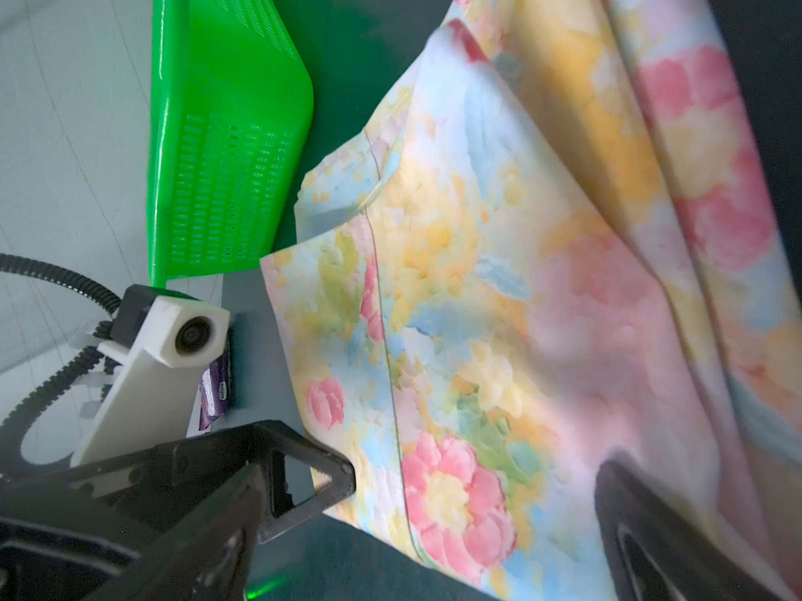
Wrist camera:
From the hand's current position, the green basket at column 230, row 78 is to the left.
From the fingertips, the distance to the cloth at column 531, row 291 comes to 63 mm.
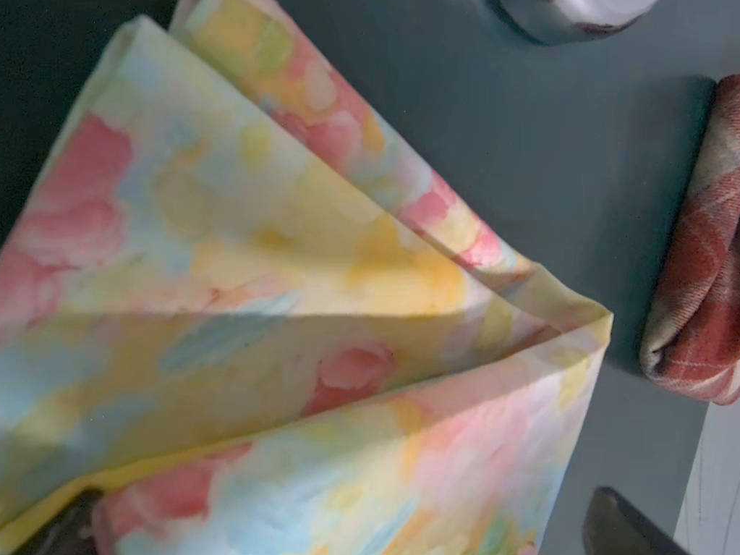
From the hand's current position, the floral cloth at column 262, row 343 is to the left.
